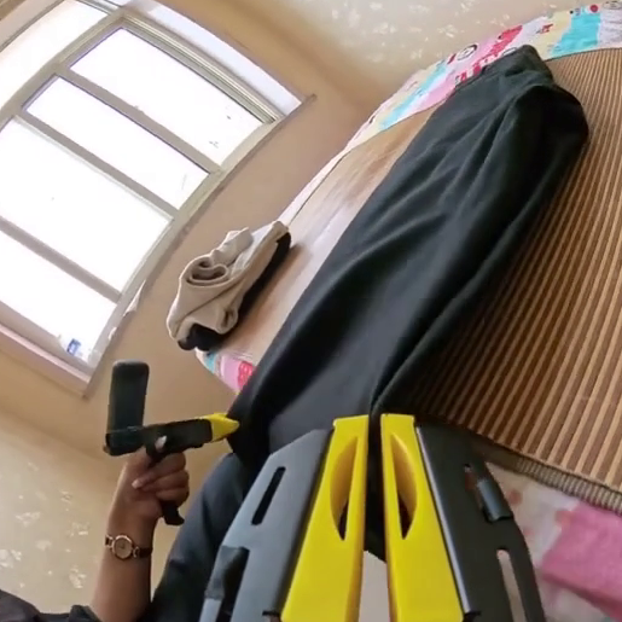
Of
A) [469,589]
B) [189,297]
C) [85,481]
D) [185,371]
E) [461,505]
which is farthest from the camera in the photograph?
[185,371]

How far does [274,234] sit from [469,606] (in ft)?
2.336

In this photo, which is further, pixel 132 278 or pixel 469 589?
pixel 132 278

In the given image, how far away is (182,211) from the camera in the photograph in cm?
147.8

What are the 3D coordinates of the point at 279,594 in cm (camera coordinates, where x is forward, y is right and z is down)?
(5.0, -0.9, 5.4)

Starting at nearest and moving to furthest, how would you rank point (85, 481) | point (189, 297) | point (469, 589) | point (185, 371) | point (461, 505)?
point (469, 589)
point (461, 505)
point (189, 297)
point (85, 481)
point (185, 371)

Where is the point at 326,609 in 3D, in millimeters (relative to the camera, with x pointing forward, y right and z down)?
(46, 1, 55)

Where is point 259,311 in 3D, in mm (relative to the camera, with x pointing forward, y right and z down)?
(624, -94, -2)

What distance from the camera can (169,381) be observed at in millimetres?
1327

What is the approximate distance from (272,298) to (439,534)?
1.833ft

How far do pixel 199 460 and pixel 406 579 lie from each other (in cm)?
153.9

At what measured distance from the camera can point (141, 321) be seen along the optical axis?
52.11 inches

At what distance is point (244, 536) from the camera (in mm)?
66

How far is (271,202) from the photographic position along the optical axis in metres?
1.502

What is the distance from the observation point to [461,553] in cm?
5.3

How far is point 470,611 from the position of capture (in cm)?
4.0

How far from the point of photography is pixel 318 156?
156.3 cm

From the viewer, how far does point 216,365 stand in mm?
666

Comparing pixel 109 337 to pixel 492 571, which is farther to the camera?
pixel 109 337

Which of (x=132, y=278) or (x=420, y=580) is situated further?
(x=132, y=278)

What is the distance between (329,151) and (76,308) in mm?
1305

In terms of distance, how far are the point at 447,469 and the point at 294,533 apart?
0.148ft

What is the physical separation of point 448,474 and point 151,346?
1.427 m
